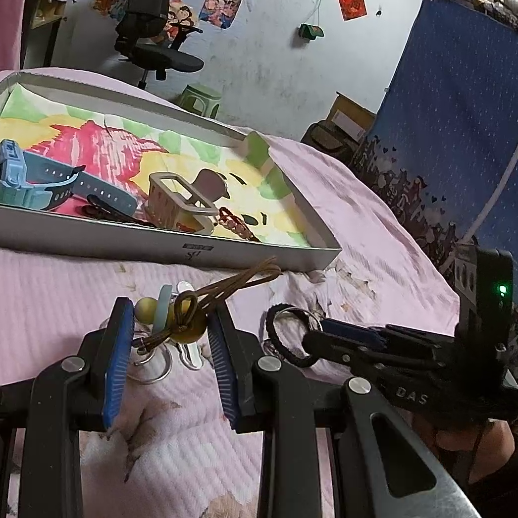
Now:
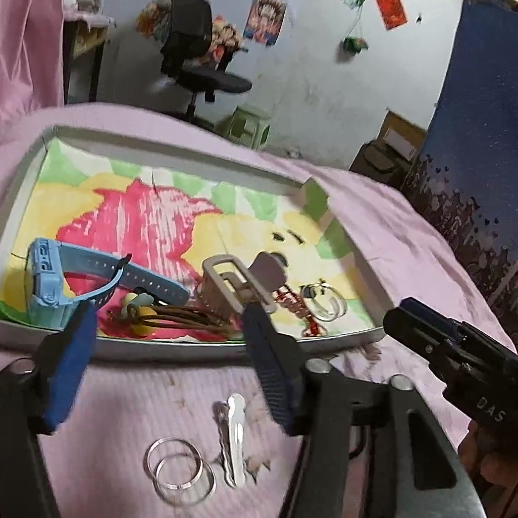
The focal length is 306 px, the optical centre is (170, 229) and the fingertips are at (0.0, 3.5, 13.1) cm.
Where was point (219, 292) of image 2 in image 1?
[163, 194]
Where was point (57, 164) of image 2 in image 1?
[18, 105]
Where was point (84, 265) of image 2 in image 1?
[43, 174]
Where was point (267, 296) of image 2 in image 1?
[209, 203]
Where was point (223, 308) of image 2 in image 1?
[168, 213]
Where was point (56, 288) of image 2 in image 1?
[20, 174]
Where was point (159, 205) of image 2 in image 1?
[110, 141]
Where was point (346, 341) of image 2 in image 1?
[287, 256]
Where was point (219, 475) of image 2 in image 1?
[175, 355]
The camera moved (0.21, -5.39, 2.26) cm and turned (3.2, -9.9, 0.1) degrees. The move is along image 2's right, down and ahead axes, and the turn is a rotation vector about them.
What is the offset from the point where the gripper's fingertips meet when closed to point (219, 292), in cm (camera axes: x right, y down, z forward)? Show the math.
Match in image 1: (163, 194)
Lens distortion: small
With the camera's turn undone = (163, 194) rotated by (-3.2, 9.9, -0.1) degrees = (216, 211)
Parallax in y = 211 - 292 = -81 px
Pixels from centre = 211 - 229 = -18 px
Depth = (focal length * move down - pixels from centre * move ahead) / parallax = (306 * (-5.39) - (-18) * 2.26) / (-81) = (-1649.34 - (-40.68)) / (-81) = -1608.66 / (-81) = 19.9 cm
Right of the camera = (x - centre x) * depth / focal length = (219 - 170) * 19.9 / 306 = 3.2 cm
Down from the camera = (y - centre y) * depth / focal length = (292 - 229) * 19.9 / 306 = 4.1 cm
Offset = (right, down, depth) - fingertips = (3.2, 4.1, 19.9) - (0.0, 3.5, 13.1) = (3.2, 0.6, 6.8) cm
If I closed now, would that point be between the fingertips? no
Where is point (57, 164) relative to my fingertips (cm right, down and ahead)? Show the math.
Match in image 1: (18, 105)
Lens distortion: too large to triangulate
Estimated depth ~ 29.9 cm
Right of the camera ~ -11.9 cm
Down from the camera ~ -6.8 cm
Offset = (right, down, depth) - fingertips = (-11.9, -6.8, 29.9) - (0.0, 3.5, 13.1) = (-11.9, -10.3, 16.8) cm
If I closed now, would that point be between the fingertips? no
